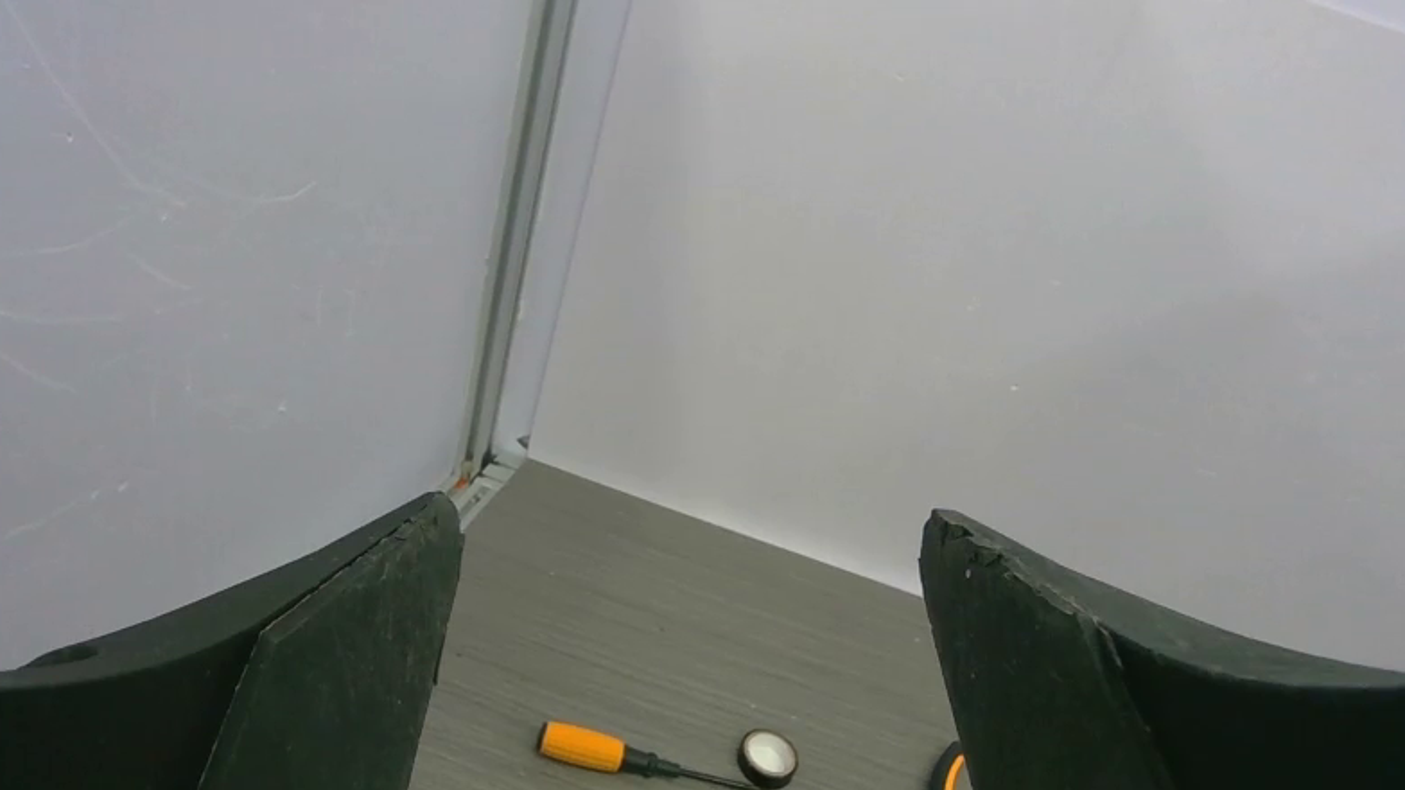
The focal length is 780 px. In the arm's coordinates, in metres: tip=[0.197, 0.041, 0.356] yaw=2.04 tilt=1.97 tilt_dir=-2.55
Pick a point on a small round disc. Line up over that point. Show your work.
Small round disc: pixel (765, 753)
Where the gripper would land: below the image
Gap right in the image ≈ 0.144 m
Gap up in the image ≈ 0.264 m
Image right, in the arm's axes = (cos(yaw), sin(yaw)) = (cos(2.04), sin(2.04)) = (-0.452, 0.892)
Image up, in the arm's axes = (-sin(yaw), cos(yaw)) = (-0.892, -0.452)
Move = gap right · image right + gap up · image up = 0.144 · (-0.452, 0.892) + 0.264 · (-0.892, -0.452) = (-0.301, 0.009) m
Goal = tip + move = (0.197, 0.041) + (-0.301, 0.009) = (-0.104, 0.050) m
Distance to move = √((-0.301)² + 0.009²) = 0.301 m
Lined up before moving (within 0.02 m)? 0.301 ≥ 0.02, so no
